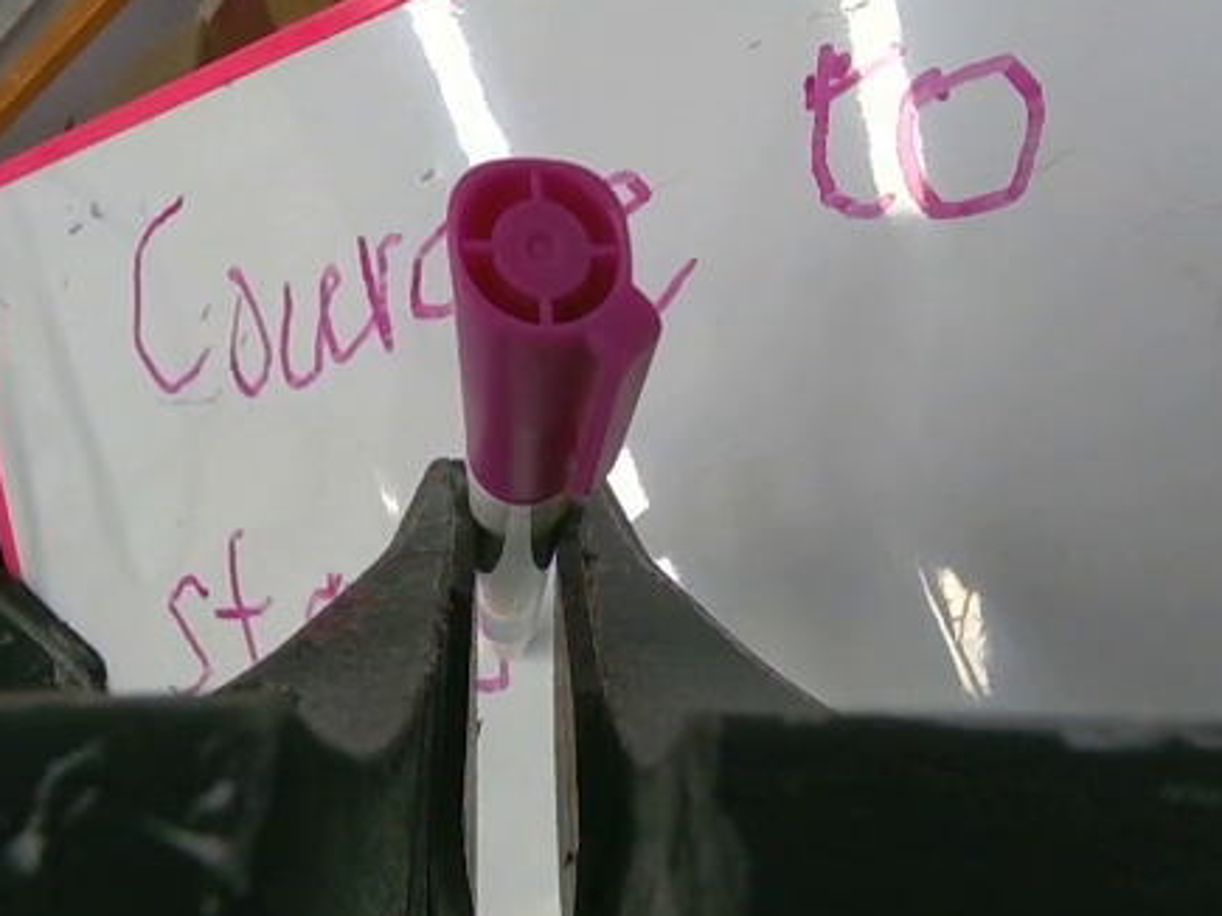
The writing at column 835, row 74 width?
around 2.1 cm
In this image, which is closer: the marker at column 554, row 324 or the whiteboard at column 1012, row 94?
the marker
